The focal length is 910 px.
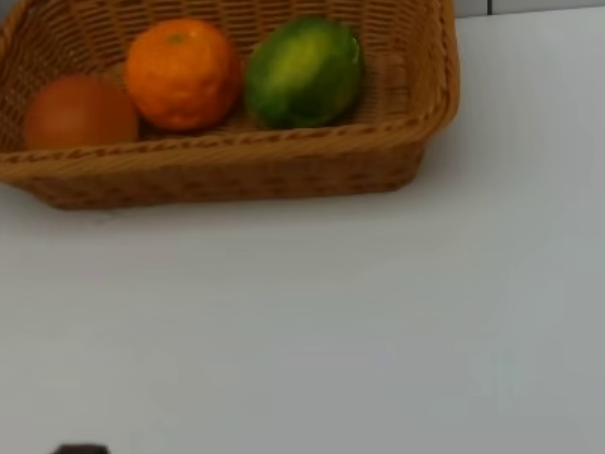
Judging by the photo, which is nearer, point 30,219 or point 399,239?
point 399,239

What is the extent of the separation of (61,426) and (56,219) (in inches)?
6.09

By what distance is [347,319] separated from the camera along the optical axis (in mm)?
481

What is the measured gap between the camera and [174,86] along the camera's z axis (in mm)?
551

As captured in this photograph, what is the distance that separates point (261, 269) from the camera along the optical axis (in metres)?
0.517

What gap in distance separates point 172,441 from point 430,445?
12.5 centimetres

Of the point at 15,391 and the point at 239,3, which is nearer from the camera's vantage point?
the point at 15,391

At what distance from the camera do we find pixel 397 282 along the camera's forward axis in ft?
1.620

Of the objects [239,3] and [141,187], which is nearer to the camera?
[141,187]

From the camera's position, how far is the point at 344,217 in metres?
0.535

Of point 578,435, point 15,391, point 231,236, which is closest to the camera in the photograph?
point 578,435

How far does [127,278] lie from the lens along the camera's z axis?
20.82 inches

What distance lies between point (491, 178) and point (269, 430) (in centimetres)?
20.6

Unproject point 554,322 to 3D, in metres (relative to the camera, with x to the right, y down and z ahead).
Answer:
(0.129, 0.049, 0.457)

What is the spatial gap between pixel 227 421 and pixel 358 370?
0.069 metres

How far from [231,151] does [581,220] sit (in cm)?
19.9

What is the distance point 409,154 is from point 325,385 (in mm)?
138

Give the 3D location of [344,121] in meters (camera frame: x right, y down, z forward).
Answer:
(0.027, -0.067, 0.577)

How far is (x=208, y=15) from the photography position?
633mm

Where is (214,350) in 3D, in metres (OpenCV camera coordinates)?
(-0.046, 0.065, 0.481)

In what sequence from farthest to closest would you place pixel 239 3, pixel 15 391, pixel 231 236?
pixel 239 3
pixel 231 236
pixel 15 391

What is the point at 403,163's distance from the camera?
1.679 feet

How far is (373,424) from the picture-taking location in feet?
1.419
